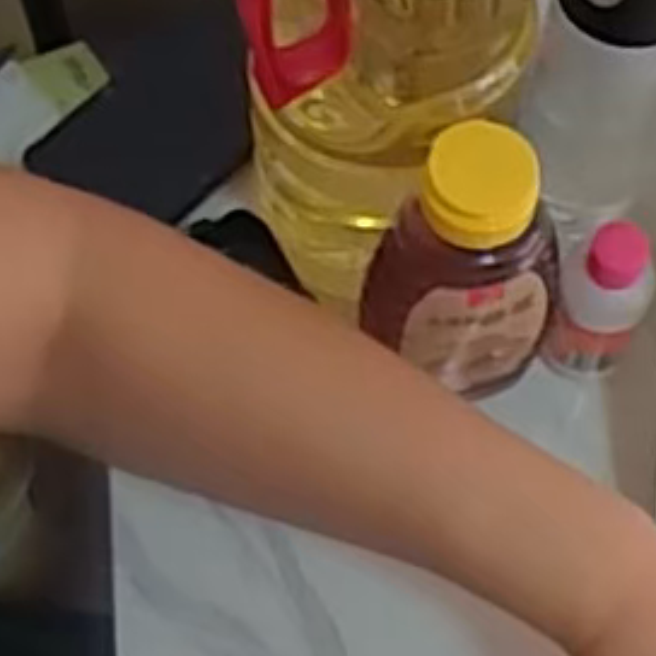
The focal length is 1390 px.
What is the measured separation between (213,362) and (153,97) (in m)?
0.57

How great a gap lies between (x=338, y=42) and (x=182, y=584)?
223 mm

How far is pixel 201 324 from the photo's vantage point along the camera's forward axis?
0.45m

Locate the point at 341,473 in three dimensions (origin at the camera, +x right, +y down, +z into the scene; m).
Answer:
(0.004, 0.048, 0.455)

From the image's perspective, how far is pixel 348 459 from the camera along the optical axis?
0.45 metres

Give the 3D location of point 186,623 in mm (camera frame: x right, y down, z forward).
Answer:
(-56, 118, 555)

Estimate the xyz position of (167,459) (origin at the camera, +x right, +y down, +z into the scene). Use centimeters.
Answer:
(-5.4, 4.5, 47.4)

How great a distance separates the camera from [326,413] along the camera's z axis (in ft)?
1.47

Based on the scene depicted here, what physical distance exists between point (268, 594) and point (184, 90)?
0.50 meters

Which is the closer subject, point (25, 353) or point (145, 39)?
point (25, 353)

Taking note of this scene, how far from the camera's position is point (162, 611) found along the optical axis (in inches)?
21.96

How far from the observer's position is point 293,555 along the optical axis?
57.0cm

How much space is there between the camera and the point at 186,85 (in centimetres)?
97.0

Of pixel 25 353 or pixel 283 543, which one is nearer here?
pixel 25 353

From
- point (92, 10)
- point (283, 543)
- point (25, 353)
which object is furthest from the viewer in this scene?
point (92, 10)

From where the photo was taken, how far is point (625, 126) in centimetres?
57.9

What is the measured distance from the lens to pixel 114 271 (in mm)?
442

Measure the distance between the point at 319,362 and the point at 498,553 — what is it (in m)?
0.09

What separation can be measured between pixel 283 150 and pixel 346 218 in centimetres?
5.9

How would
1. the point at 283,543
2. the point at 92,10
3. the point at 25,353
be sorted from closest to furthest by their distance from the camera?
1. the point at 25,353
2. the point at 283,543
3. the point at 92,10

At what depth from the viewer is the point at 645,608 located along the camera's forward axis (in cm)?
43.7

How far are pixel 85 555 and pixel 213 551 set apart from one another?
0.39 metres
